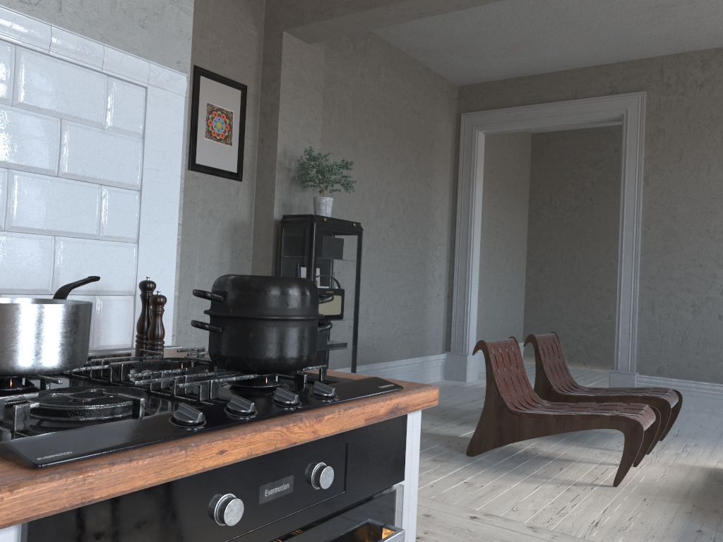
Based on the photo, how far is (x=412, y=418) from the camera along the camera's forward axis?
3.56 feet

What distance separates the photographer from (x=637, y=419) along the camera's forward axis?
11.1 ft

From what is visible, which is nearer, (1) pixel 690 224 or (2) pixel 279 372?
(2) pixel 279 372

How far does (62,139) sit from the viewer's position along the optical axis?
1274 mm

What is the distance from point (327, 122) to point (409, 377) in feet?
8.82

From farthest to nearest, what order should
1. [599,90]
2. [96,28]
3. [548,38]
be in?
[599,90], [548,38], [96,28]

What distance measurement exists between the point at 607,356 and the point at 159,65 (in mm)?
7843

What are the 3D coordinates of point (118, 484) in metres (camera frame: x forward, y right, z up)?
(0.59, -0.25, -0.20)

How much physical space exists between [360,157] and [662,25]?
2.77m

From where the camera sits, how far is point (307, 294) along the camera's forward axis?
961mm

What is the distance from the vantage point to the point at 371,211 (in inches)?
225

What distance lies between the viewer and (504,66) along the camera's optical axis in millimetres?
6380

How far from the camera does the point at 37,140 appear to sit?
123 cm

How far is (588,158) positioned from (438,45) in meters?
3.55

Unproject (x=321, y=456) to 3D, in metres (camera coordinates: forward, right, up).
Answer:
(0.87, -0.09, -0.26)

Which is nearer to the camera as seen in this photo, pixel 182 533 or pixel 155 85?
pixel 182 533

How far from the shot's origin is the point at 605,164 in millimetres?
8438

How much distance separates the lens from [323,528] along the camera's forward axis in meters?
0.87

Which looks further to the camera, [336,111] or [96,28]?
[336,111]

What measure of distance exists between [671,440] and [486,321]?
3.55 metres

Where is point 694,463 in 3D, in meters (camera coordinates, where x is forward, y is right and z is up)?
(3.92, 1.92, -1.20)

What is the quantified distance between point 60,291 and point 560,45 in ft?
18.4

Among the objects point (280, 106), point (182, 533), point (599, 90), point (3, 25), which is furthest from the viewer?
point (599, 90)
